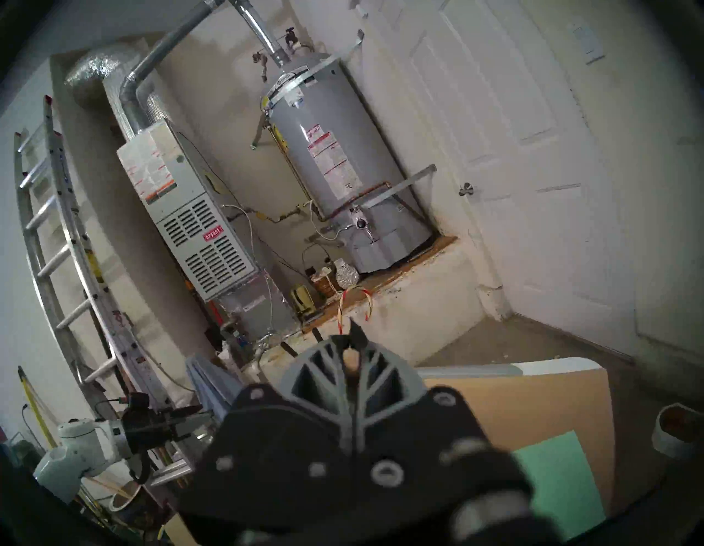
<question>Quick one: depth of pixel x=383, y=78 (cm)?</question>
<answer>Approximately 147.5 cm.</answer>
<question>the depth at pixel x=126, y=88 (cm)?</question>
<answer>About 128.4 cm.</answer>
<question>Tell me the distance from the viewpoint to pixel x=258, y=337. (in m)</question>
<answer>Maybe 1.693 m.</answer>
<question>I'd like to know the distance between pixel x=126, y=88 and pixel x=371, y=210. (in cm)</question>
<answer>About 168.9 cm, straight-line.</answer>
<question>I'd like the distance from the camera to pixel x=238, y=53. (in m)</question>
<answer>That's 1.943 m.</answer>
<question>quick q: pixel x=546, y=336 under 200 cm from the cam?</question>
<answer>yes</answer>
